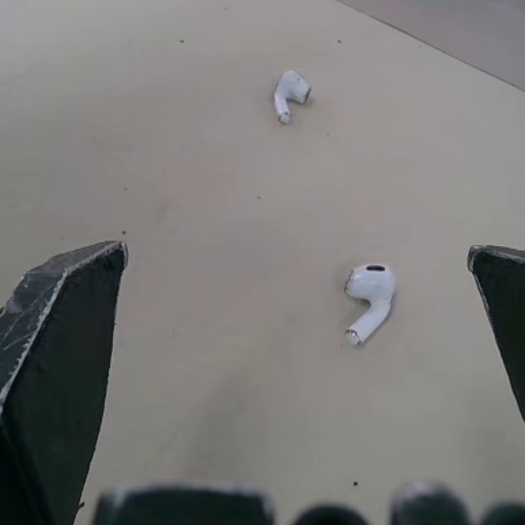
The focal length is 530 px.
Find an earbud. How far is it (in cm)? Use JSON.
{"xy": [370, 283], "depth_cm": 16.8}
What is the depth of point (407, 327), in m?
0.165
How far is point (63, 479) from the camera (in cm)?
6.8
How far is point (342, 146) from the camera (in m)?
0.223
